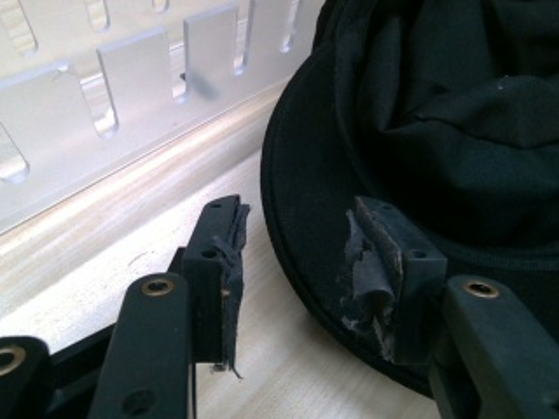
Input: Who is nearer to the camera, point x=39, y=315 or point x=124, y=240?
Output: point x=39, y=315
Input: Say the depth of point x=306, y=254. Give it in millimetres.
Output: around 148 mm
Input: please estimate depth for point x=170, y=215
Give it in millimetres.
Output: around 175 mm
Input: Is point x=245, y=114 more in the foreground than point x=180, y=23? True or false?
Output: false
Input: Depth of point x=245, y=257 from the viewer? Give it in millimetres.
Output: around 172 mm
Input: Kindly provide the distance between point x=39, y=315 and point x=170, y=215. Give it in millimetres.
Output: around 65 mm
